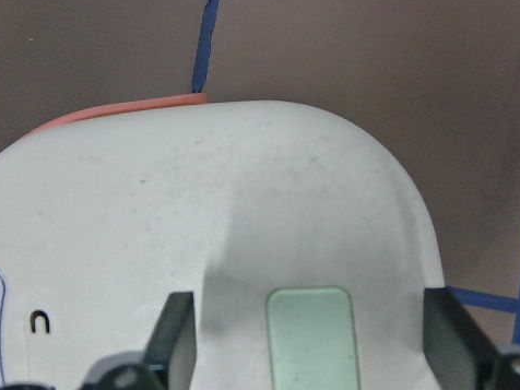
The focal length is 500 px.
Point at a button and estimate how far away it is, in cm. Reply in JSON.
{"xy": [311, 335], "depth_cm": 16.8}
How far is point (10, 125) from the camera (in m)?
0.384
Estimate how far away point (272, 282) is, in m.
0.172
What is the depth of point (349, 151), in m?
0.175
